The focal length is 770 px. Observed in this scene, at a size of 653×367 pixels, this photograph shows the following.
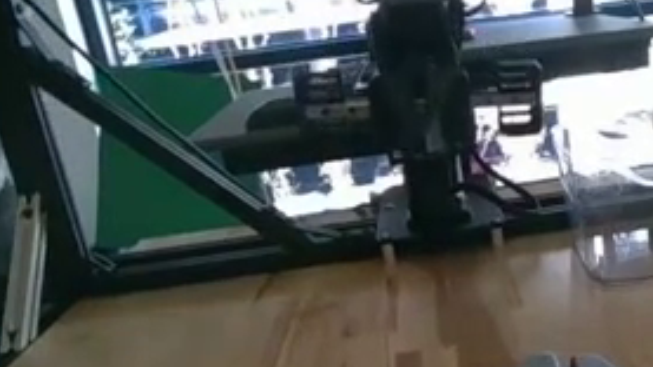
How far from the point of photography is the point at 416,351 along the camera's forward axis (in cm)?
54.8

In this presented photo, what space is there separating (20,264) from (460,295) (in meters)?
0.407

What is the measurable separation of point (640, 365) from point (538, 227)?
309mm

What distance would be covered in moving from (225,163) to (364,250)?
0.528 meters

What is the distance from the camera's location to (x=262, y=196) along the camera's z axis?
2.602 ft

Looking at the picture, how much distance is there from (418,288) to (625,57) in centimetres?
72.5

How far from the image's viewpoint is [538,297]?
595mm

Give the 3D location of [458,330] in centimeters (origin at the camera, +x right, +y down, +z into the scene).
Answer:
(10.0, 11.2, 56.8)

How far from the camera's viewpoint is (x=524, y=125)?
1.901 ft

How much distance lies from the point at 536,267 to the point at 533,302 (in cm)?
8.0

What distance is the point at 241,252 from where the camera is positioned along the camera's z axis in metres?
0.819

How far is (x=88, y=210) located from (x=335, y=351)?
36.9cm

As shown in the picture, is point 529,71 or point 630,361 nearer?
point 630,361

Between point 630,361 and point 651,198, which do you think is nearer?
point 630,361

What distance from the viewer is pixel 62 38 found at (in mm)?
801

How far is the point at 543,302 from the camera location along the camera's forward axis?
58.3cm

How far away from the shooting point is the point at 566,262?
0.660 m

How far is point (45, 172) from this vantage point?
31.20 inches

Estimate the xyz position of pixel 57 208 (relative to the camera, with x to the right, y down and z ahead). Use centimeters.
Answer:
(-24.8, 2.6, 80.1)

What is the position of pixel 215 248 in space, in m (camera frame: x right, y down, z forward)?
(-0.111, 0.070, 0.842)
